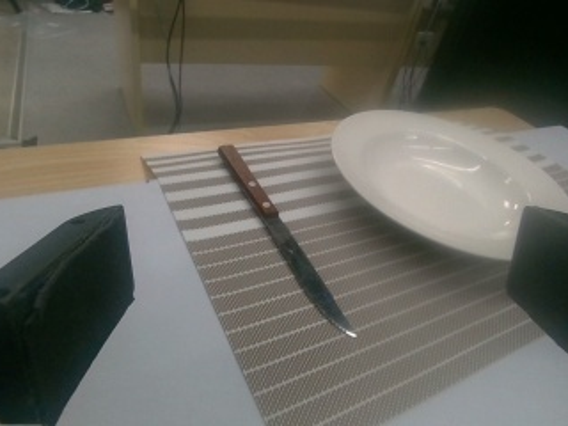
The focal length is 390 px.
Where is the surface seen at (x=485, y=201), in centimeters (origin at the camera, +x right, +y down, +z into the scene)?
(18.6, -1.1, 35.6)

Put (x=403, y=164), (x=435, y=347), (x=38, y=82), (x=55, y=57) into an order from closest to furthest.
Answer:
(x=435, y=347)
(x=403, y=164)
(x=38, y=82)
(x=55, y=57)

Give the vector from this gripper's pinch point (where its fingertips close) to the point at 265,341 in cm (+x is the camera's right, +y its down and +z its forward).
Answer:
(-1.9, 7.2, 10.9)

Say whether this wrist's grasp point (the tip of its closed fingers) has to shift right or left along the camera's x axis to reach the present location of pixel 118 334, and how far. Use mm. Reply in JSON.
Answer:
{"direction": "left", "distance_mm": 99}

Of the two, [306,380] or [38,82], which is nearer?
[306,380]

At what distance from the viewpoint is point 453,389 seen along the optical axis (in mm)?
220

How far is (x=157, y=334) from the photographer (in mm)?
212

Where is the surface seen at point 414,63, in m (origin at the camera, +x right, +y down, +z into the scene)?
(0.574, -0.661, 1.698)

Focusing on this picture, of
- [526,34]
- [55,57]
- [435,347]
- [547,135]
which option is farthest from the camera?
[55,57]

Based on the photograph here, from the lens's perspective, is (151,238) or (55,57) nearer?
(151,238)

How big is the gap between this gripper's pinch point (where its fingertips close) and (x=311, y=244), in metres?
0.178

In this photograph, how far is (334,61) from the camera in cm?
162.9

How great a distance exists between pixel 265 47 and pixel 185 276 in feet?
4.571

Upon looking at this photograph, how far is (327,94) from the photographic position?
2.214 m

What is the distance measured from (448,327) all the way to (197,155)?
25.0 centimetres

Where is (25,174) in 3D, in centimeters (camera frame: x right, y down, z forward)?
(-21.5, -3.2, 31.6)

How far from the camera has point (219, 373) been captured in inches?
7.95

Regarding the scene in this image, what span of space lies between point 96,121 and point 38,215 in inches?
60.87

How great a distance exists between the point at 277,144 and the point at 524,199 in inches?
9.25

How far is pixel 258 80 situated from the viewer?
2.249 metres

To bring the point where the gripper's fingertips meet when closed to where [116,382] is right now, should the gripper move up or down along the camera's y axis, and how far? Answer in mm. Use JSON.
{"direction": "down", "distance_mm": 82}

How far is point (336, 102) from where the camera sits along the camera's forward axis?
2159mm

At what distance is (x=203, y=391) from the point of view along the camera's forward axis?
19.4 centimetres

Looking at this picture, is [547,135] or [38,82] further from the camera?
[38,82]

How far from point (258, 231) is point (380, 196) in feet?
0.319

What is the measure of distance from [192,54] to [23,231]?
1.268 m

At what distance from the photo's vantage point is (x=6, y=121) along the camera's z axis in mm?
1510
